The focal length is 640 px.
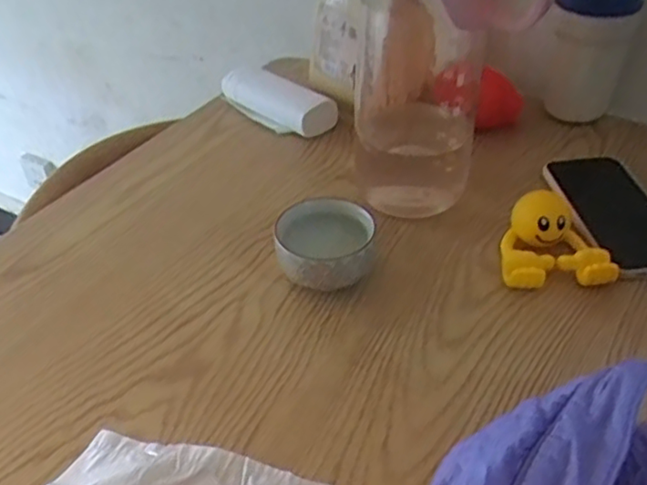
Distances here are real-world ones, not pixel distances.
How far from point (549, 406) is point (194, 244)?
35.8 cm

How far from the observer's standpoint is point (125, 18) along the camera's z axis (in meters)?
1.046

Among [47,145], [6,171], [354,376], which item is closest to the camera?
[354,376]

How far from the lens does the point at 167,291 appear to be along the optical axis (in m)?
0.531

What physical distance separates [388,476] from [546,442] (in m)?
0.135

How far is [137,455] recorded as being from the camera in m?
0.402

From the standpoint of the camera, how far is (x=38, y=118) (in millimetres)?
1336

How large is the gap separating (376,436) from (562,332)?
168 millimetres

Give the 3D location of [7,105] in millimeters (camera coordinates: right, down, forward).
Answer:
(-676, -293, 1367)

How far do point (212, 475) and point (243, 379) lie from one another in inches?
3.30

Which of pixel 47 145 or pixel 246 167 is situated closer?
pixel 246 167

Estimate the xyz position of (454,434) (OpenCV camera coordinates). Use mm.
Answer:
(87, 128, 426)

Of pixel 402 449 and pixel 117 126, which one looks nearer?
pixel 402 449

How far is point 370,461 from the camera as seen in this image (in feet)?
1.337

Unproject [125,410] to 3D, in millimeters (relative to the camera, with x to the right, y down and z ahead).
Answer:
(-136, 115, 439)

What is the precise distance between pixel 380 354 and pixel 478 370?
72mm

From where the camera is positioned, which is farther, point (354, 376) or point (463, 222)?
point (463, 222)

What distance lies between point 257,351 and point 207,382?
44mm

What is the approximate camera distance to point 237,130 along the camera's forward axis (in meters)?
0.741

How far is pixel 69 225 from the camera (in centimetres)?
59.6

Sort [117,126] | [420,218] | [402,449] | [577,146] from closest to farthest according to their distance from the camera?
[402,449] < [420,218] < [577,146] < [117,126]

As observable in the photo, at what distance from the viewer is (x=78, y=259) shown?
56.2 centimetres

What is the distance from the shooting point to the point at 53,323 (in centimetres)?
50.5
